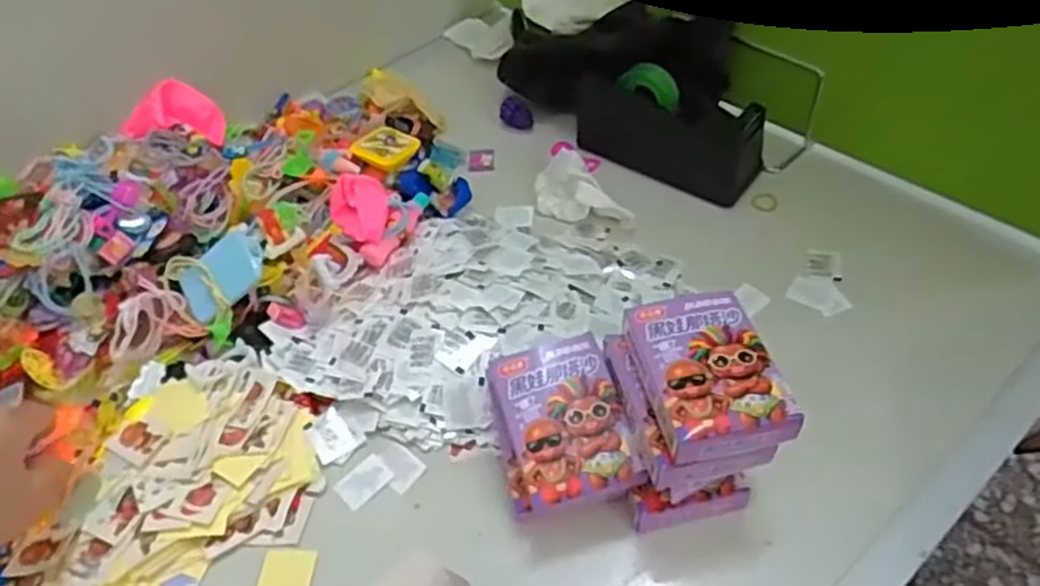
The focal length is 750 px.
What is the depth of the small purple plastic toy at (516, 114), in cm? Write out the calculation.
Opposite edges: (516, 95), (516, 129)
True span ≈ 3.1 cm
Span in the image = 129 − 95 = 34 px
Depth = focal length × true span ÷ span in the image = 750 × 3.1 ÷ 34 = 68.4 cm
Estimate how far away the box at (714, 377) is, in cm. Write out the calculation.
Opposite edges: (687, 293), (744, 453)
True span ≈ 9.0 cm
Span in the image = √((744 − 687)² + (453 − 293)²) = 170 px
Depth = focal length × true span ÷ span in the image = 750 × 9.0 ÷ 170 = 39.7 cm
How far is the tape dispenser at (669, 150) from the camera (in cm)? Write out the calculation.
Opposite edges: (576, 129), (762, 159)
True span ≈ 15.4 cm
Span in the image = √((762 − 576)² + (159 − 129)²) = 188 px
Depth = focal length × true span ÷ span in the image = 750 × 15.4 ÷ 188 = 61.4 cm
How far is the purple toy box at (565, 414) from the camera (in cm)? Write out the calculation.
Opposite edges: (544, 343), (591, 501)
True span ≈ 9.7 cm
Span in the image = √((591 − 544)² + (501 − 343)²) = 165 px
Depth = focal length × true span ÷ span in the image = 750 × 9.7 ÷ 165 = 44.1 cm
